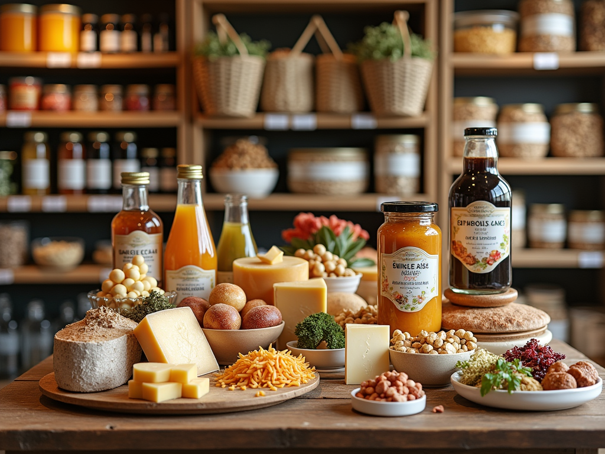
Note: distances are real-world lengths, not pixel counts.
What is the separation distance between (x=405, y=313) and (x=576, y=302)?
2217mm

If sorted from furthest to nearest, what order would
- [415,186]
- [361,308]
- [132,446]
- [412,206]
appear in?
[415,186] > [361,308] > [412,206] > [132,446]

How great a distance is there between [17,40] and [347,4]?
4.67 feet

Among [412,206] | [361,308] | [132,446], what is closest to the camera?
[132,446]

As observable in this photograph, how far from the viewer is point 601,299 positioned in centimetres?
283

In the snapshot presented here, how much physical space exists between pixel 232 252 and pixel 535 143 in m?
1.71

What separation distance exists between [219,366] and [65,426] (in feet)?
0.99

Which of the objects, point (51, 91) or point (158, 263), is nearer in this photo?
point (158, 263)

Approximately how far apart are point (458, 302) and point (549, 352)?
0.73 feet

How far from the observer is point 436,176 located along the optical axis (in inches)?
101

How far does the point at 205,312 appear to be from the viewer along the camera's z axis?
1059mm

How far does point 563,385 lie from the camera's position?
2.79ft

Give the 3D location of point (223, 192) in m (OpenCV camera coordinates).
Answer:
(-0.34, -0.15, 2.60)

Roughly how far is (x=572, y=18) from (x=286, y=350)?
2220mm

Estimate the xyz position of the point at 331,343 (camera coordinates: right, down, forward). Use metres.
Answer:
(0.05, 0.20, 1.04)

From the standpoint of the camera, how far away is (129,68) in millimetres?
2676

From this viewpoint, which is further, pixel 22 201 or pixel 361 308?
pixel 22 201

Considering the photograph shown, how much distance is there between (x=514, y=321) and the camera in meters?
1.05

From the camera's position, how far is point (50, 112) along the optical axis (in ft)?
8.57

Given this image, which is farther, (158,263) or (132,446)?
(158,263)

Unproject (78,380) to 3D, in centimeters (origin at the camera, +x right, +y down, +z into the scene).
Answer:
(-34, 23, 91)

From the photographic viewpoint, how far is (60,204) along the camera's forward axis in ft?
8.50

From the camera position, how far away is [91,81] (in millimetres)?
2941
